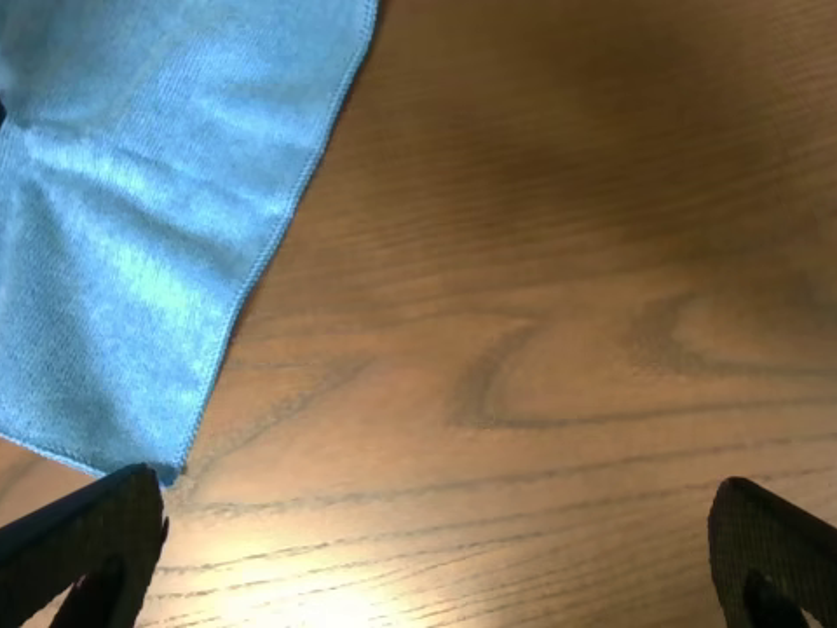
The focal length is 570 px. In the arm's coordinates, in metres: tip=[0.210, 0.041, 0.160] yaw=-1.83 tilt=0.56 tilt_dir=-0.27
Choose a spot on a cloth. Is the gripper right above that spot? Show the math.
Cloth: pixel (67, 290)
Spot straight below the gripper: (430, 432)
Error right in the picture ≈ -0.172 m
Error up in the picture ≈ 0.064 m
Picture right, in the arm's axes = (cos(yaw), sin(yaw)) = (cos(-1.83), sin(-1.83)) = (-0.256, -0.967)
Picture up, in the arm's axes = (-sin(yaw), cos(yaw)) = (0.967, -0.256)
Move = error right × picture right + error up × picture up = -0.172 × (-0.256, -0.967) + 0.064 × (0.967, -0.256) = (0.106, 0.150) m
New position = tip + move = (0.210, 0.041) + (0.106, 0.150) = (0.316, 0.191) m
Length of the move = √(0.106² + 0.150²) = 0.184 m
Lined up (within 0.02 m)? 0.184 ≥ 0.02, so no
